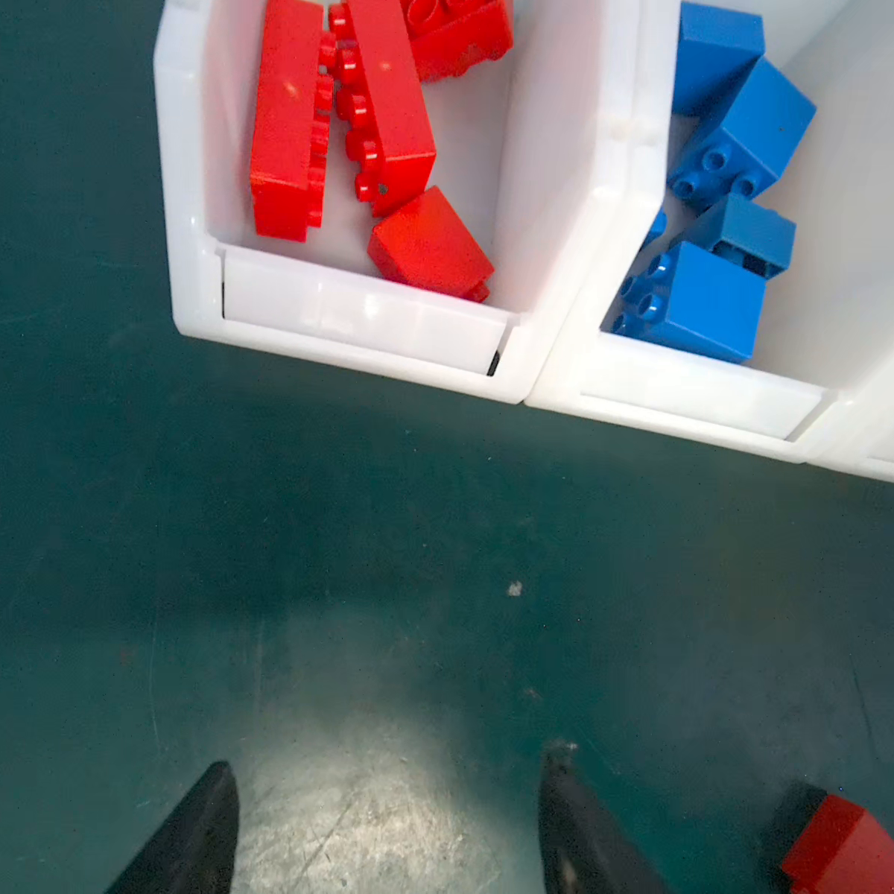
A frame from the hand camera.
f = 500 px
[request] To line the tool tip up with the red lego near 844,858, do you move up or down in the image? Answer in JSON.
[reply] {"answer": "down"}
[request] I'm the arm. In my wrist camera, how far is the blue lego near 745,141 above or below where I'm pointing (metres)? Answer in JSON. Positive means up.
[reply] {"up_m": 0.105}
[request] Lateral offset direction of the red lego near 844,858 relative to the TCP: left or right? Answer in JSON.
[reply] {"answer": "right"}
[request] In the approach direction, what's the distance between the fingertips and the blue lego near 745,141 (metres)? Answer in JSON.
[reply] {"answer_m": 0.163}
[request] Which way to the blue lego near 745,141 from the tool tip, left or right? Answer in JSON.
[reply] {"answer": "right"}
